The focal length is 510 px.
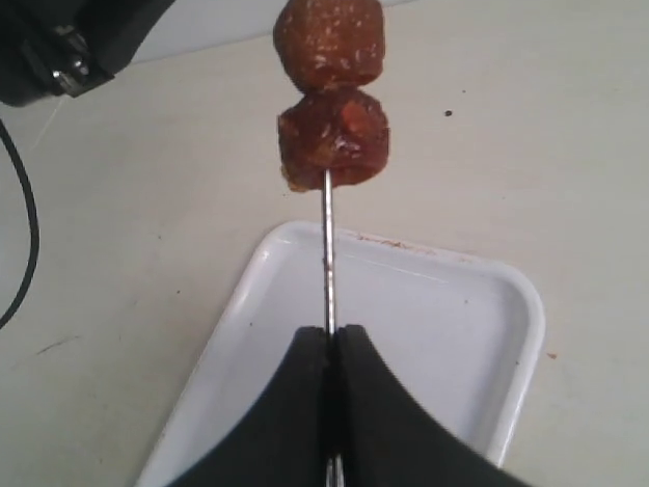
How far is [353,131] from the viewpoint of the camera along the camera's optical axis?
10.1 centimetres

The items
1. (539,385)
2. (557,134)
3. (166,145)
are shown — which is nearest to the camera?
(539,385)

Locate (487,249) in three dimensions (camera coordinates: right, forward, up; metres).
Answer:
(0.083, 0.263, -0.003)

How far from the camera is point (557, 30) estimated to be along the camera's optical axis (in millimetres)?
302

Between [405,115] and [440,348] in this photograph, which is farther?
[405,115]

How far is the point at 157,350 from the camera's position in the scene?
1.243ft

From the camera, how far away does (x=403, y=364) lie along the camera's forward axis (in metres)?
0.260

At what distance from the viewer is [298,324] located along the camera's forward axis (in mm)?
312

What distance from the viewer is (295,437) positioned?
7.5 centimetres

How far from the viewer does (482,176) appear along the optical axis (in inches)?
11.25

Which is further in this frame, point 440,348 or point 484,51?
point 484,51

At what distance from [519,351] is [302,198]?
18.7cm

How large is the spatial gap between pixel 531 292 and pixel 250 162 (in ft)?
0.854

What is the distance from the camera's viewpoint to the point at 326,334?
0.111 meters

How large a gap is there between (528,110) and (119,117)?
0.502m

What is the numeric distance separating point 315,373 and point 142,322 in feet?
1.128

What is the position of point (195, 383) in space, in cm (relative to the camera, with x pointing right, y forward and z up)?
(-8.1, 32.6, -8.8)

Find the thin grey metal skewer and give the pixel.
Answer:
(326, 252)
